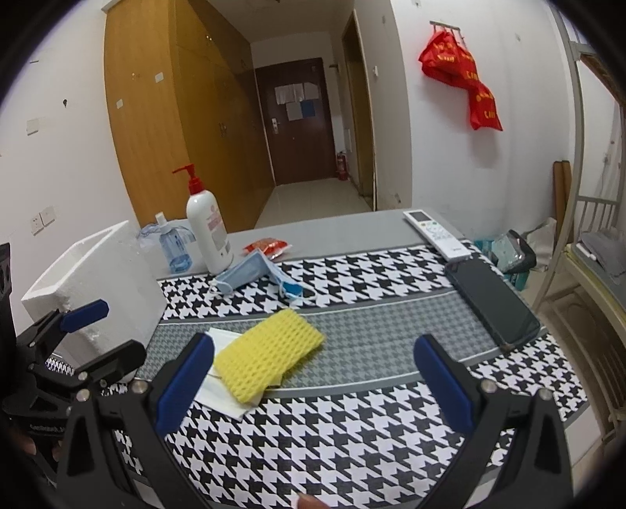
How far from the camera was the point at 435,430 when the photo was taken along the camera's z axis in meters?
0.154

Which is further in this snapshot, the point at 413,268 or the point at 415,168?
the point at 415,168

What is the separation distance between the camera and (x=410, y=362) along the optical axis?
220 mm

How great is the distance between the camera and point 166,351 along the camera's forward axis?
0.270m

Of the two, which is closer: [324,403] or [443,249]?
[324,403]

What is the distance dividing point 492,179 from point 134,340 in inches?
68.40

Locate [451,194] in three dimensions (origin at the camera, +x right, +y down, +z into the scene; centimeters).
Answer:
(83.0, -43.2, 122.6)

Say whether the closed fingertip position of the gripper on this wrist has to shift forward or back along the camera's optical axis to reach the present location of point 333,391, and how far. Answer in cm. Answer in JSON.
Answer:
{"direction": "forward", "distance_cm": 7.9}

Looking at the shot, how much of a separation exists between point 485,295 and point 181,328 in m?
0.429

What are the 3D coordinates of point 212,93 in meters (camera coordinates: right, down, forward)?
(-0.823, -1.398, 1.441)

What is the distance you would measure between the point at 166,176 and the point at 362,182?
84.89 inches

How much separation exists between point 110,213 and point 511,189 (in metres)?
2.698

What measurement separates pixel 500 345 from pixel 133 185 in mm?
1924

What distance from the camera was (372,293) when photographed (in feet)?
1.038

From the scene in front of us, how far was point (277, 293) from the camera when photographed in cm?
34.5

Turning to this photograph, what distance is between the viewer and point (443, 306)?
27.3 cm

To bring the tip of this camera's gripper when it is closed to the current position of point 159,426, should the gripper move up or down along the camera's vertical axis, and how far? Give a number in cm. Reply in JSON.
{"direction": "down", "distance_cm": 1.7}

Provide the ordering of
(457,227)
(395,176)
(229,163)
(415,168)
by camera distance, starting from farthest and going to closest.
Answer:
(229,163) > (395,176) > (457,227) > (415,168)

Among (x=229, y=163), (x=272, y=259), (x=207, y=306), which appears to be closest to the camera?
(x=207, y=306)

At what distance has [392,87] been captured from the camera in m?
1.093

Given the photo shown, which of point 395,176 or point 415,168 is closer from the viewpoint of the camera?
point 415,168

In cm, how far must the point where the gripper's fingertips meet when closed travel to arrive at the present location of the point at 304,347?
11.4

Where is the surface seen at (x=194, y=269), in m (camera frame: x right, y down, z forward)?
(-0.242, 0.007, 0.443)

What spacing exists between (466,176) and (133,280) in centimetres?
157.6

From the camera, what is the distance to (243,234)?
1.752 ft

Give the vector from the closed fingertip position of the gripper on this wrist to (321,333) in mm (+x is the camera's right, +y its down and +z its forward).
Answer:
(8, 42, 144)

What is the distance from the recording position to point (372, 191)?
2.737m
